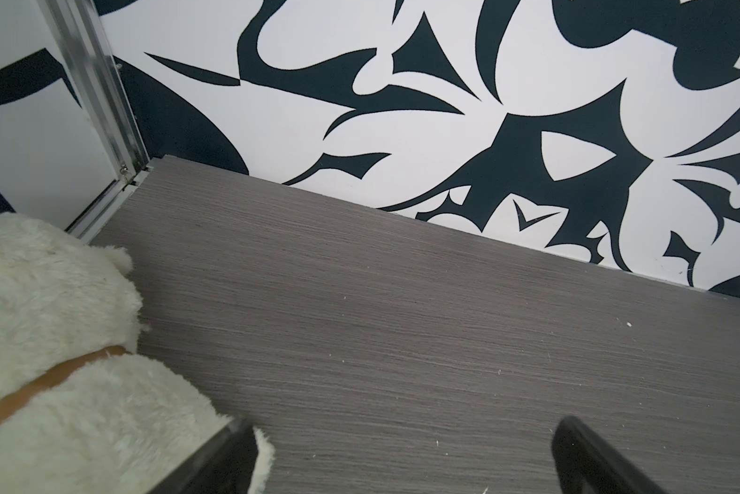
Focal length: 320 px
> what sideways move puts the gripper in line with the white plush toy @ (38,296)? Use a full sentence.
In the left-right direction, the white plush toy @ (38,296) is displaced from the claw by 9.3 in left.
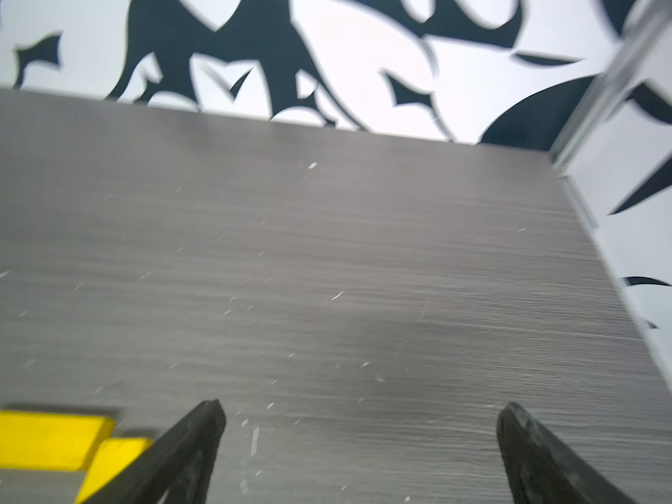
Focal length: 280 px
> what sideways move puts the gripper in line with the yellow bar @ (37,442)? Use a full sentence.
In the left-right direction, the yellow bar @ (37,442) is displaced from the claw by 9.6 in left.
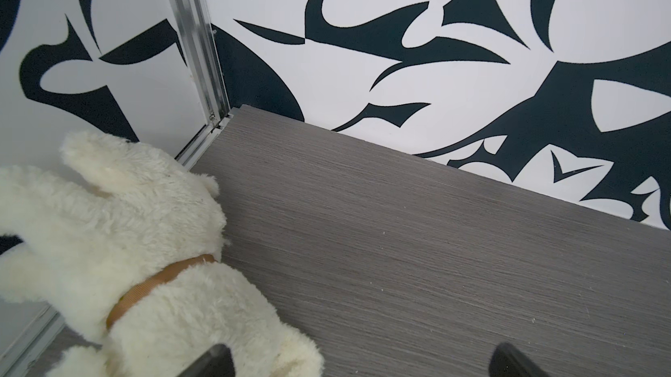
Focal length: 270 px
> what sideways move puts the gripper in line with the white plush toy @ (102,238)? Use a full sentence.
In the left-right direction, the white plush toy @ (102,238) is displaced from the claw by 6.9 in left.
